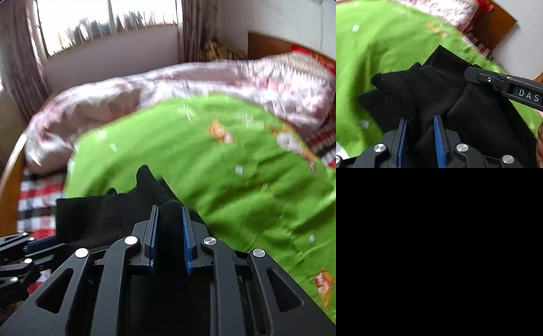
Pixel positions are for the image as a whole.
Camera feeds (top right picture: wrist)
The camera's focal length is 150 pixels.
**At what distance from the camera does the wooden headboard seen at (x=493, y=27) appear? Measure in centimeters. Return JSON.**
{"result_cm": 142.4}

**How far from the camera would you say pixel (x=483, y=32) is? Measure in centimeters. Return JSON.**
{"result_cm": 148.4}

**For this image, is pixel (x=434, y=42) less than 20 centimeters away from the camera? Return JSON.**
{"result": false}

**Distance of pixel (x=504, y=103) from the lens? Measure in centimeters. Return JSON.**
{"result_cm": 20.2}

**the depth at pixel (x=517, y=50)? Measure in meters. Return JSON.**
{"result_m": 1.454}

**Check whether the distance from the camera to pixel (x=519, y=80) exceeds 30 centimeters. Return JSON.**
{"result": false}

